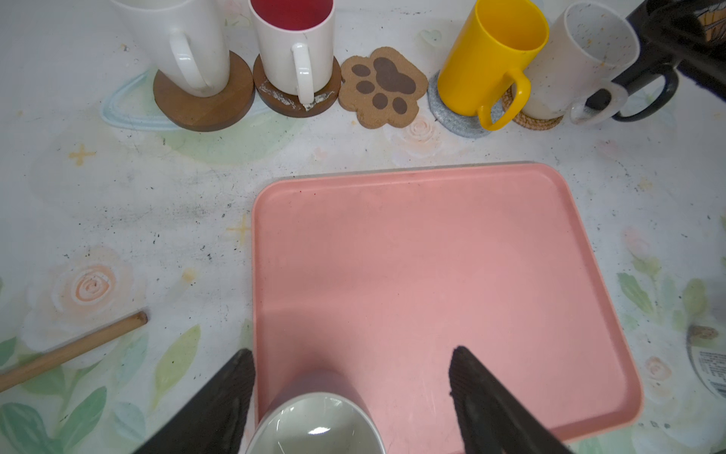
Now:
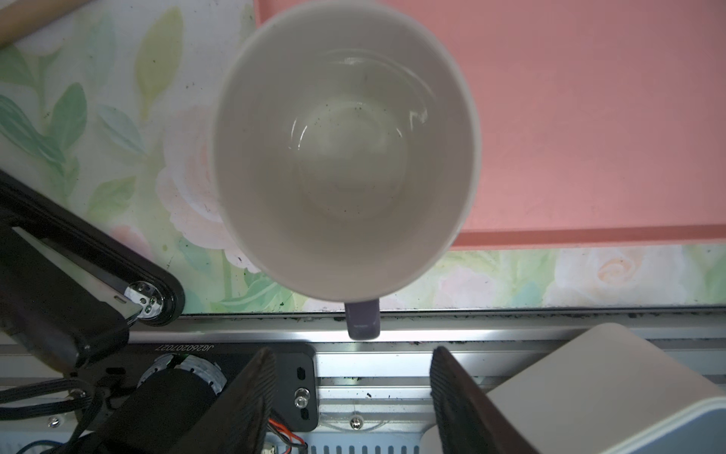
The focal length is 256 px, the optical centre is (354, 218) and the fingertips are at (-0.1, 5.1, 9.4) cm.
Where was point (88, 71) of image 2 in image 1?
[116, 376]
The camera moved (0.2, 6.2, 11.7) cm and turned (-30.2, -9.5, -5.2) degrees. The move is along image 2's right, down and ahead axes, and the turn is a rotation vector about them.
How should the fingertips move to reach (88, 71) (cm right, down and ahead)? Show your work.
Match in image 1: (116, 376)
Lens distortion: small, but non-square pixels can throw off triangulation
Estimated depth ≈ 16.2 cm
Right of the camera ≈ -16.9 cm
Down from the camera ≈ -8.8 cm
From the fingertips = (right, down, depth) - fingertips = (-16.9, -8.8, 16.2) - (-0.1, 5.1, 9.4) = (-16.8, -13.9, 6.8) cm
Between the fingers? no
